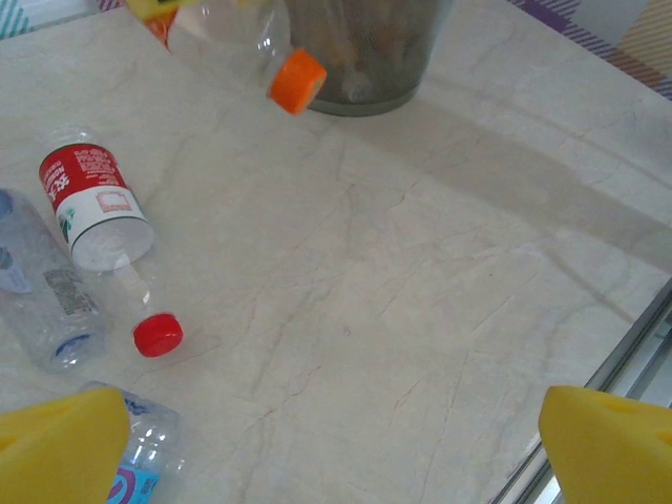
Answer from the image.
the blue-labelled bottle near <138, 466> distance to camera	233 millimeters.
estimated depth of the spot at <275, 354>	334 millimeters.
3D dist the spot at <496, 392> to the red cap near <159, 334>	267 millimeters.
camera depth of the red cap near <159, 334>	288 millimeters.
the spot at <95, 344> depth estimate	307 millimeters.
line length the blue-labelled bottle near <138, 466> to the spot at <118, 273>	177 millimeters.
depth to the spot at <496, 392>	336 millimeters.
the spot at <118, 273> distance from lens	355 millimeters.
